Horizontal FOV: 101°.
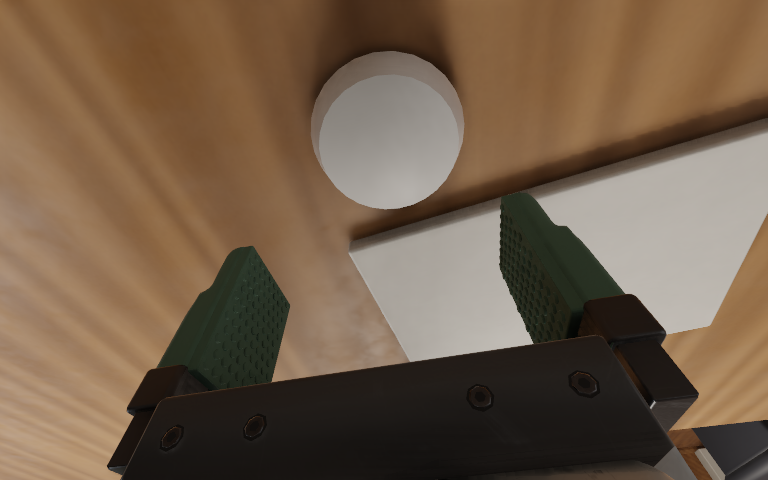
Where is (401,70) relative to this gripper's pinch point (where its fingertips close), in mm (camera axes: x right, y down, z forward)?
(9, -88, 22)

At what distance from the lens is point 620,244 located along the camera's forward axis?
0.24 m

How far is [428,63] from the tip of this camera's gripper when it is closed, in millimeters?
105

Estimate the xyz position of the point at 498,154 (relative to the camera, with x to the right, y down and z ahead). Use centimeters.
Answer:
(7.5, -5.6, 21.0)

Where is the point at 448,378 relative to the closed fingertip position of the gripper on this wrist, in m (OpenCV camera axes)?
(0.013, 0.019, -0.070)

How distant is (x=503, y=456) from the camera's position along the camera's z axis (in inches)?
1.96

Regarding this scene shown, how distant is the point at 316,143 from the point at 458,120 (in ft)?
0.26

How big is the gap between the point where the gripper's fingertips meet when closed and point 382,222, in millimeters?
112

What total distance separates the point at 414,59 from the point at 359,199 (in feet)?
0.26

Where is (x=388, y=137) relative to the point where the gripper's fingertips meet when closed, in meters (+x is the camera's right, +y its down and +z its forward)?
(0.003, -0.059, 0.030)

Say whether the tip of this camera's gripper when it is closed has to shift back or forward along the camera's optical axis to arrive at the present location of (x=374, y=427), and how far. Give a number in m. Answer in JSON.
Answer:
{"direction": "back", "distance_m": 0.074}

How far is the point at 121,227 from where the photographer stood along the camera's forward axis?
237 mm

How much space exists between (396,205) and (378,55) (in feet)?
0.26

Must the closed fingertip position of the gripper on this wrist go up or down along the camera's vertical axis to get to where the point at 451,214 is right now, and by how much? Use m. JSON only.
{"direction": "up", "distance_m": 0.026}

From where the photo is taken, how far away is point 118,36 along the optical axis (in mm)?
162

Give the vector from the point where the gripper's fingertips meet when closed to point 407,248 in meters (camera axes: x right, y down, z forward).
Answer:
(0.018, -0.001, 0.109)

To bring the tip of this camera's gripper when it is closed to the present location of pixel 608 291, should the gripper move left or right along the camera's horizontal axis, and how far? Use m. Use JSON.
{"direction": "right", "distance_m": 0.053}

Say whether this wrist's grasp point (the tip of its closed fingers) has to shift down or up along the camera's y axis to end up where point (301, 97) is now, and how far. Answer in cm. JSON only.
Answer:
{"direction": "up", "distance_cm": 8.9}

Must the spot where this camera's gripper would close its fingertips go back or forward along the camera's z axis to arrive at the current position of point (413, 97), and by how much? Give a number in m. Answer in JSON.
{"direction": "forward", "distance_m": 0.023}

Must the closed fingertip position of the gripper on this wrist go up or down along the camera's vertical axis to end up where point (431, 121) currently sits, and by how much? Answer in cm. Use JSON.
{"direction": "up", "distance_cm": 6.7}
